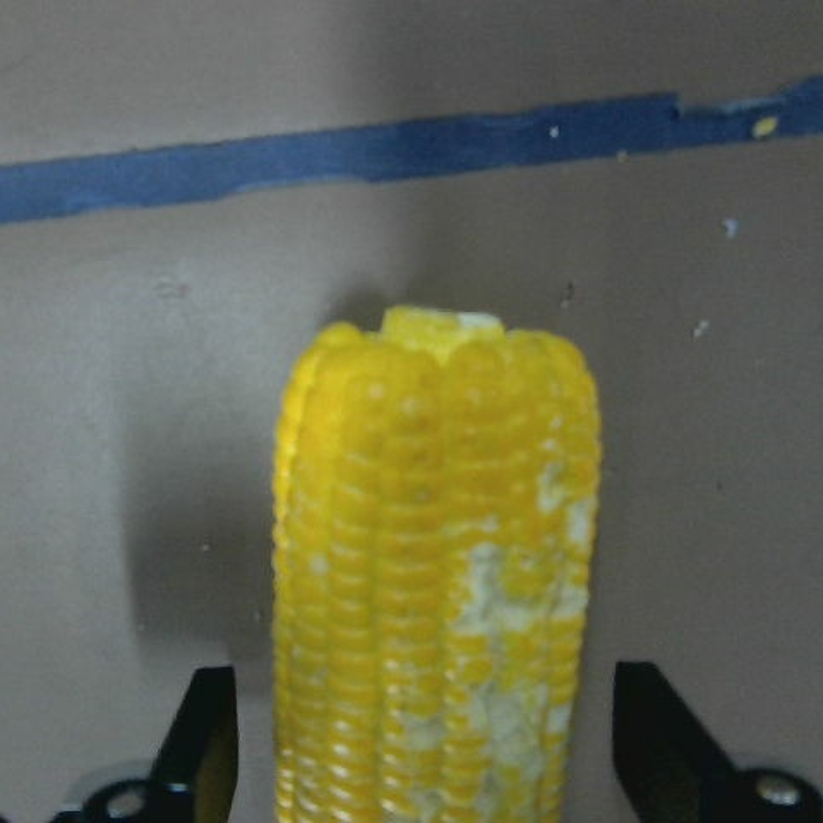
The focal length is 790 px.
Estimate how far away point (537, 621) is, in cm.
11.6
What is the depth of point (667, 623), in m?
0.164
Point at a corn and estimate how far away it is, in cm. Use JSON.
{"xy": [436, 453], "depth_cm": 11.1}
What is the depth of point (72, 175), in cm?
14.1
